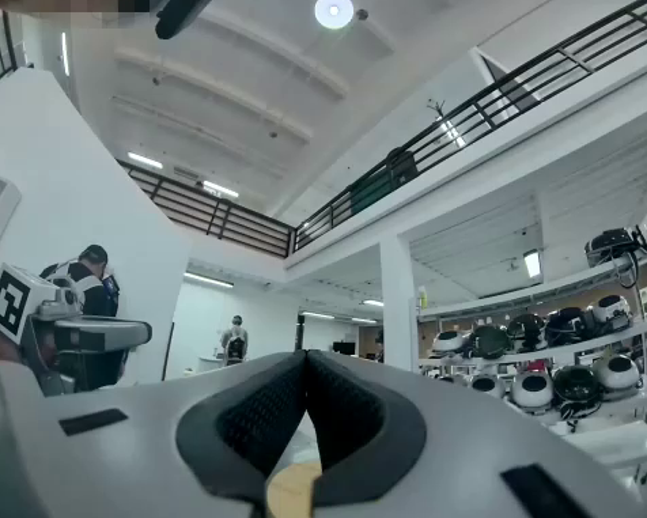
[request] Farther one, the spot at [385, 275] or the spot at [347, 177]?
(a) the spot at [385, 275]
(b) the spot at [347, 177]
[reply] b
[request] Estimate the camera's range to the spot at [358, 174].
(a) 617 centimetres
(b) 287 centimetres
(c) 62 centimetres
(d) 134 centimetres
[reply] a
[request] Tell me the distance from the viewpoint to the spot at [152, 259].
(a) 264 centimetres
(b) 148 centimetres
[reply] b
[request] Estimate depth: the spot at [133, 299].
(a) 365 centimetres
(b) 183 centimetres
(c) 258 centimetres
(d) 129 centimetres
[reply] d
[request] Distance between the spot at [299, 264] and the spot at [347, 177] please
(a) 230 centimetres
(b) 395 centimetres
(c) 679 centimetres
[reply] b
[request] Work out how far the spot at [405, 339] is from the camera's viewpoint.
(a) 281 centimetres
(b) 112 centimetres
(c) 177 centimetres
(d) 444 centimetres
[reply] c
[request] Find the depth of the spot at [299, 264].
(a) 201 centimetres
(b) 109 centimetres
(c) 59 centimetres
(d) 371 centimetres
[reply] d
